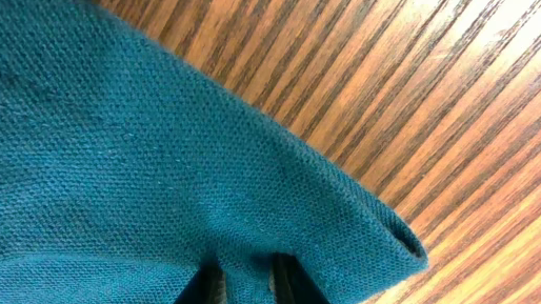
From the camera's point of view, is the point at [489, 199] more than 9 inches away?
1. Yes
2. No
2
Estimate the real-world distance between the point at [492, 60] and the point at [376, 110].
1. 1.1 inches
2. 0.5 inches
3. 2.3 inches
1
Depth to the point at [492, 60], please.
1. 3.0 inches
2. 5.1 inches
1
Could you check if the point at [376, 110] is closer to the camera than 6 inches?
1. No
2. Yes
2
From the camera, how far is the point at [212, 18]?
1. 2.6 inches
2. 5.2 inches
1
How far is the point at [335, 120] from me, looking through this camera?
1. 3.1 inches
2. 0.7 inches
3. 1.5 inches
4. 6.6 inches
1
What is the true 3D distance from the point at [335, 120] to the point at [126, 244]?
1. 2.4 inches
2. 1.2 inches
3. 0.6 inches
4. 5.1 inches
1
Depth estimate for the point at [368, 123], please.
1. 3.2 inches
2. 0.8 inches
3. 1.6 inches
1
